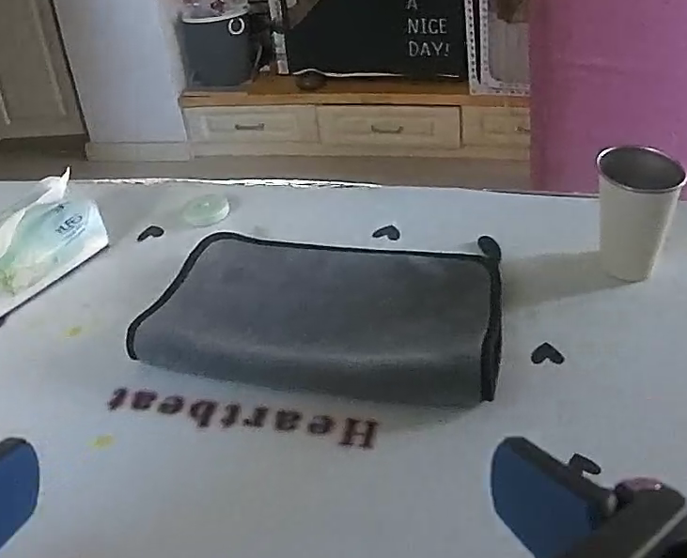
Q: Which one is more in the foreground, the spot at column 421, row 255 or the spot at column 118, row 35?
A: spot at column 421, row 255
Q: Any idea how far the spot at column 677, row 301 is from the spot at column 553, row 39, in millimetres? Number only.
A: 1390
Q: What is the distance between the camera and the spot at column 476, row 271, in millimetres? Number only.
A: 622
Q: What's the distance from my viewpoint to the spot at column 677, row 301, in millimetres? Number only.
A: 582
Q: Find the distance between the spot at column 88, row 392 and the camera. I need it in millimetres. Number only.
A: 554
Q: How far off is the spot at column 6, row 410 from whoever took this picture, in millimetres? Number only.
A: 539
Q: What's the depth to the spot at column 553, row 39, in millimetres? Number only.
A: 1770
